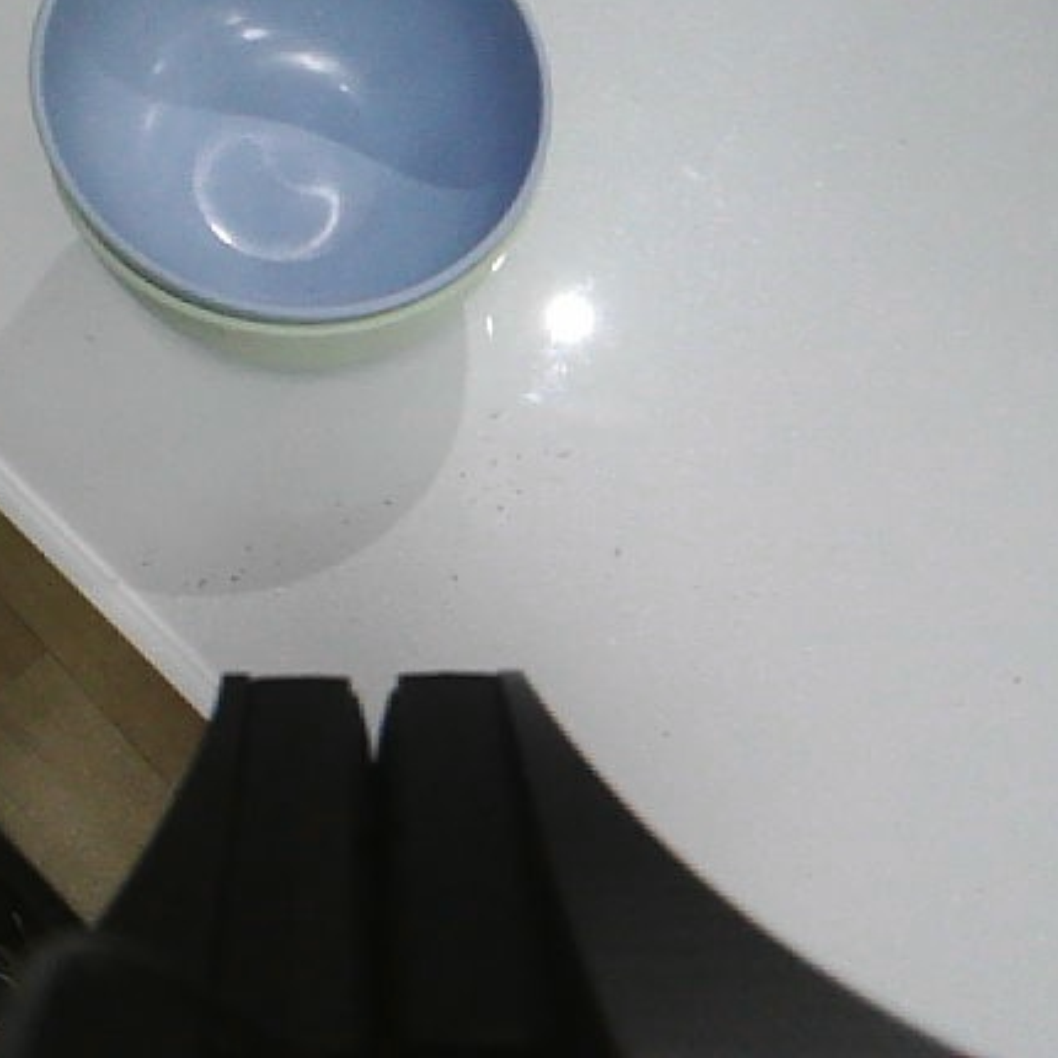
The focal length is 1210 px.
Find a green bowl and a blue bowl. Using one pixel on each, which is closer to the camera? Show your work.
Green bowl: pixel (303, 335), depth ≈ 30.4 cm
Blue bowl: pixel (289, 87), depth ≈ 37.8 cm
Comparison: 30.4 < 37.8
Answer: green bowl
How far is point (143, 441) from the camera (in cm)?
35.5
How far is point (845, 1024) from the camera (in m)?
0.07
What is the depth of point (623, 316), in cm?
38.1
